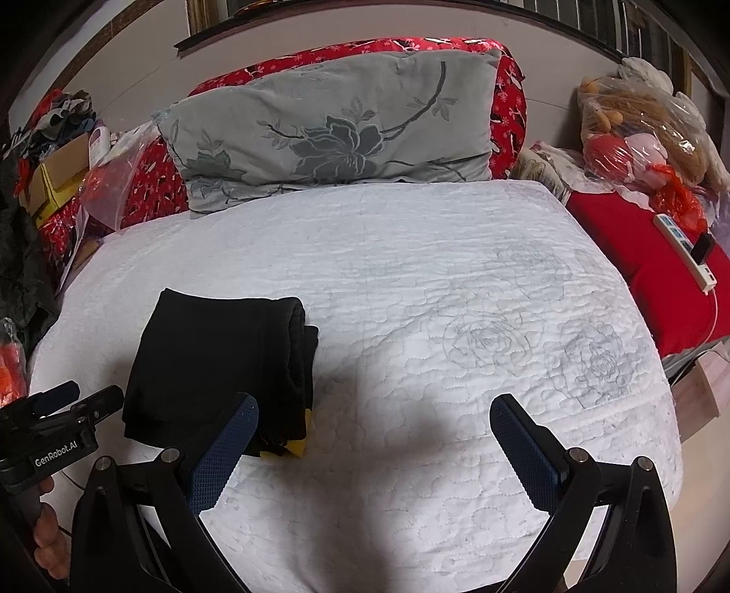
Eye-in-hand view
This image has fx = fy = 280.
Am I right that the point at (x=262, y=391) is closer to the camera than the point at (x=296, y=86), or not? yes
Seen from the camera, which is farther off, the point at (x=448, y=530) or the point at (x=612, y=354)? the point at (x=612, y=354)
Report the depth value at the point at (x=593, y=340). 22.2cm
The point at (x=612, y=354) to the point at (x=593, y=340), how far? 2.8cm
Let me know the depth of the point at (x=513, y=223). 35.3cm
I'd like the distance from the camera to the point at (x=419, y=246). 33.2cm
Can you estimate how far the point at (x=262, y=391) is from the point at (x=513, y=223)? 37.4cm
